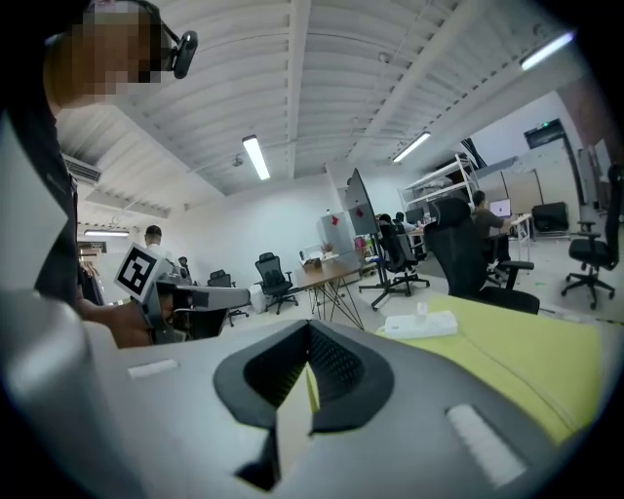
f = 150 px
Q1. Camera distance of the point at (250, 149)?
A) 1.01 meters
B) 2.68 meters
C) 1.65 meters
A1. C

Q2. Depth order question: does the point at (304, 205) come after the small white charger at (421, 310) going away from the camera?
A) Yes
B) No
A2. A

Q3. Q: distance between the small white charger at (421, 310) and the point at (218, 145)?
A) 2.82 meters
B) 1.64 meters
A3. A

